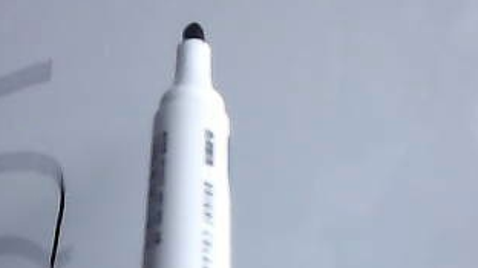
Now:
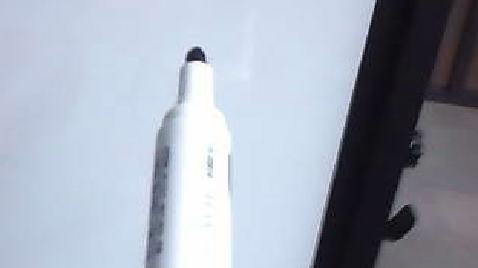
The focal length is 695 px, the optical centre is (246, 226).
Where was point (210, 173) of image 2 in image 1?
moved
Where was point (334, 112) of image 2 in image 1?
out of view
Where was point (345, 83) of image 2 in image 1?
out of view
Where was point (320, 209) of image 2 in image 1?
out of view
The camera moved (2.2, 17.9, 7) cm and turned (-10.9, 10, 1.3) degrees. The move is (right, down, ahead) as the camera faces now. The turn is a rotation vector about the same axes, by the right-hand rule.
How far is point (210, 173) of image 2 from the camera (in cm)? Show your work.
In image 1: it moved, so can't triangulate
Estimated depth ≈ 11.2 cm
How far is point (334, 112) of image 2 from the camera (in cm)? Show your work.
In image 1: out of view, so can't triangulate
Estimated depth ≈ 40.6 cm
